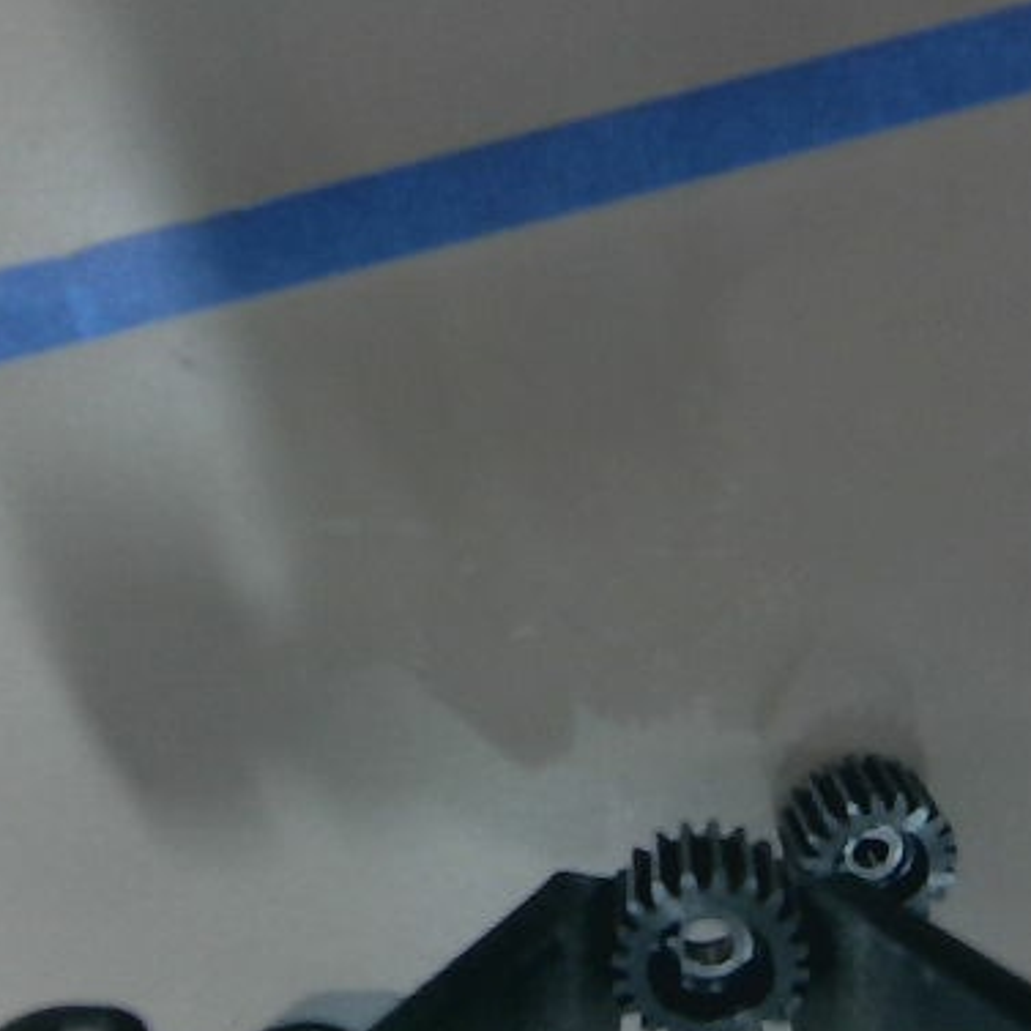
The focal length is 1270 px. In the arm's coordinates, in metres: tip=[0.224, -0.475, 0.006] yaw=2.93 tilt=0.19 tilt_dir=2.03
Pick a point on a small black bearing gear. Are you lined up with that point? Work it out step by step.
Small black bearing gear: at (709, 942)
Where the gripper would land: (696, 911)
Offset right in the image ≈ -0.002 m
Offset up in the image ≈ 0.009 m, after correcting for the viewing angle (in raw pixels, the point is below the landing spot)
Image right, in the arm's axes = (cos(yaw), sin(yaw)) = (cos(2.93), sin(2.93)) = (-0.978, 0.210)
Image up, in the arm's axes = (-sin(yaw), cos(yaw)) = (-0.210, -0.978)
Move = offset right × image right + offset up × image up = -0.002 × (-0.978, 0.210) + 0.009 × (-0.210, -0.978) = (0.000, -0.009) m
Goal = tip + move = (0.224, -0.475) + (0.000, -0.009) = (0.224, -0.484) m
Distance to move = √(0.000² + (-0.009)²) = 0.009 m
Lined up (within 0.02 m)? 0.009 < 0.02, so yes
